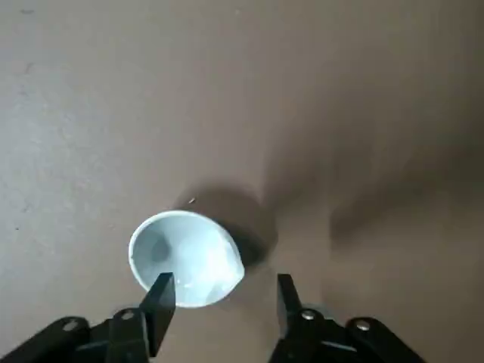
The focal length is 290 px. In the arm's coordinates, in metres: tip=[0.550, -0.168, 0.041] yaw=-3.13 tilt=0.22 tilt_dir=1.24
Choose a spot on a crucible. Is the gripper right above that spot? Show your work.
Crucible: pixel (186, 258)
Where the gripper would land: (230, 267)
Gap right in the picture ≈ -0.029 m
Gap up in the picture ≈ -0.003 m
Picture right, in the arm's axes = (cos(yaw), sin(yaw)) = (cos(-3.13), sin(-3.13)) = (-1.000, -0.012)
Picture up, in the arm's axes = (-sin(yaw), cos(yaw)) = (0.012, -1.000)
Move = gap right · picture right + gap up · picture up = -0.029 · (-1.000, -0.012) + (-0.003) · (0.012, -1.000) = (0.029, 0.003) m
Target = tip + move = (0.550, -0.168) + (0.029, 0.003) = (0.579, -0.165) m
Length of the move = √(0.029² + 0.003²) = 0.029 m
Lined up (within 0.02 m)? 0.029 ≥ 0.02, so no
